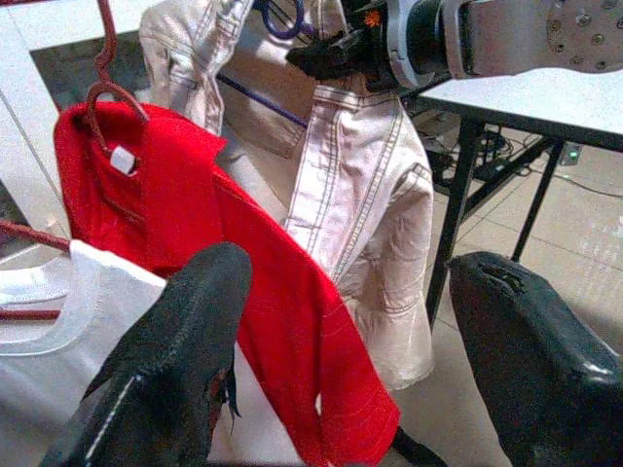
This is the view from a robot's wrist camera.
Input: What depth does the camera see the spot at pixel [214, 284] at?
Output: 7.8cm.
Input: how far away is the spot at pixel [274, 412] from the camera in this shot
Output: 30.4cm.
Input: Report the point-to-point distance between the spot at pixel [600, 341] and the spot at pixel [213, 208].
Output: 21.4cm.
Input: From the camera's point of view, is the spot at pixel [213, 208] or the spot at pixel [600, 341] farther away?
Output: The spot at pixel [213, 208].
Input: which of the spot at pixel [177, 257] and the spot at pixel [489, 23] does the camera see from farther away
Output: The spot at pixel [177, 257].
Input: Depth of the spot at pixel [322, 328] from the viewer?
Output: 26.3cm.
